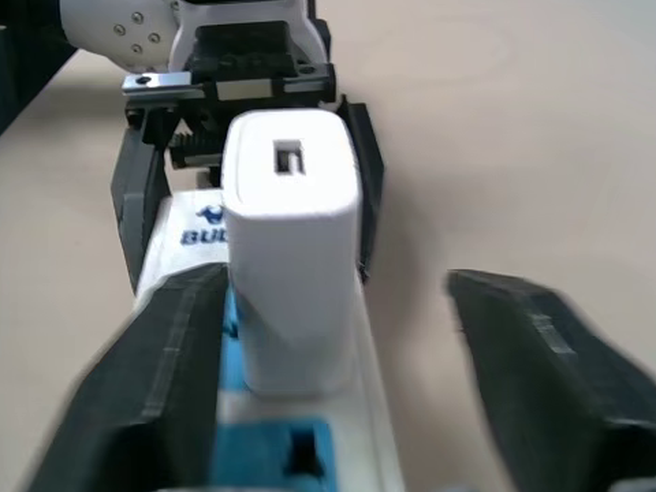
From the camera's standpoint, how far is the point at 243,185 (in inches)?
4.00

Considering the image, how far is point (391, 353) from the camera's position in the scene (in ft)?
0.54

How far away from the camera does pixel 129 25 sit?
262 millimetres

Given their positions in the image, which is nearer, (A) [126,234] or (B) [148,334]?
(B) [148,334]

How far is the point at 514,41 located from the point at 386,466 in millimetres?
370

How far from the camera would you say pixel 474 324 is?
0.10 m

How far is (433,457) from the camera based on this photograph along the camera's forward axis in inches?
5.42

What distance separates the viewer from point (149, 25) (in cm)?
26.2

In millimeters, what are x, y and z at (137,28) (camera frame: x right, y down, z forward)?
(-96, -110, 263)

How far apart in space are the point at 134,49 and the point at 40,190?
0.09m

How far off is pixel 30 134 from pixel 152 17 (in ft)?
0.31

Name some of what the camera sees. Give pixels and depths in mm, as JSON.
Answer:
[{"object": "charger", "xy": [284, 227], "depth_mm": 95}]

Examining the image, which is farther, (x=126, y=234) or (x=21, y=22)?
(x=21, y=22)

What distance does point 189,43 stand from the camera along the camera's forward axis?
19.5cm

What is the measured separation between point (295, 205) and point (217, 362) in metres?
0.03

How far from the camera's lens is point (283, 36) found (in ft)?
0.61

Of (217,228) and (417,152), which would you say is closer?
(217,228)

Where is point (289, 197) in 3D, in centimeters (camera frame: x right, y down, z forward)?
(-0.7, -0.9, 9.8)
